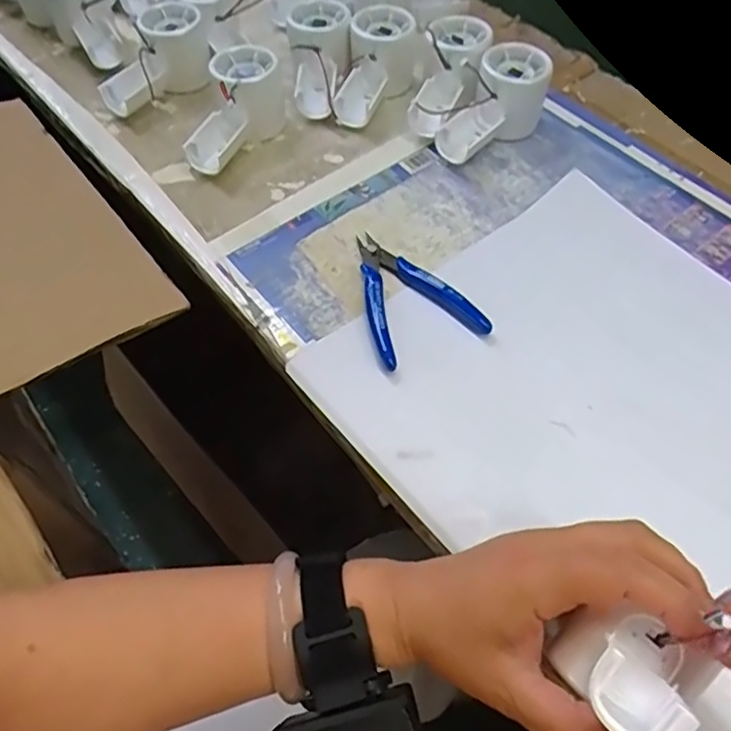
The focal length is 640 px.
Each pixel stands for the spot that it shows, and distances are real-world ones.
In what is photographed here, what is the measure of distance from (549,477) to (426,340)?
0.119 metres

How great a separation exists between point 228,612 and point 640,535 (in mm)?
190

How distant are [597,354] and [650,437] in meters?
0.064

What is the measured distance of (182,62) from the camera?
23.39 inches

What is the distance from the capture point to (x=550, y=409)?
0.408m

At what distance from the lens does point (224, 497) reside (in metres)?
1.105

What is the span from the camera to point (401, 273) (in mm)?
470

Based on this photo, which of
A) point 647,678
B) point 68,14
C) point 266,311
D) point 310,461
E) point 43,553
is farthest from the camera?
point 310,461

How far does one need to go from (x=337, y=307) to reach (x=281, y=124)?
212mm

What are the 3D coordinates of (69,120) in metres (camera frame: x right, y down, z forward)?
(-0.275, -0.228, 0.598)

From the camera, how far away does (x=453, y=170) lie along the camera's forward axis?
1.784ft

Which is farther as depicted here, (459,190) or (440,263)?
(459,190)

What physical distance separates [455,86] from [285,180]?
0.579 ft

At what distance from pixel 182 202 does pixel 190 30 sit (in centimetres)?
18.4

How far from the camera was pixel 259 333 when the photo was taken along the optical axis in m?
0.445

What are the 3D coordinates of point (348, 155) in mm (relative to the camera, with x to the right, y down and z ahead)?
(-14, -181, 554)

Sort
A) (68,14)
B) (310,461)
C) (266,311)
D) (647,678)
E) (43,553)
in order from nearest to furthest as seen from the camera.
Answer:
(647,678), (43,553), (266,311), (68,14), (310,461)

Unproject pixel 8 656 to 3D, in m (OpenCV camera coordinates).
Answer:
(-0.155, 0.126, 0.279)

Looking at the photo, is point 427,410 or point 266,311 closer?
point 427,410

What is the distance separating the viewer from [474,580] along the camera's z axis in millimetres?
300

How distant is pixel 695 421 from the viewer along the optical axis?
406 millimetres

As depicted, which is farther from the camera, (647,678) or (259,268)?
(259,268)

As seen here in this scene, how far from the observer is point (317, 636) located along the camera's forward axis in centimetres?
30.0
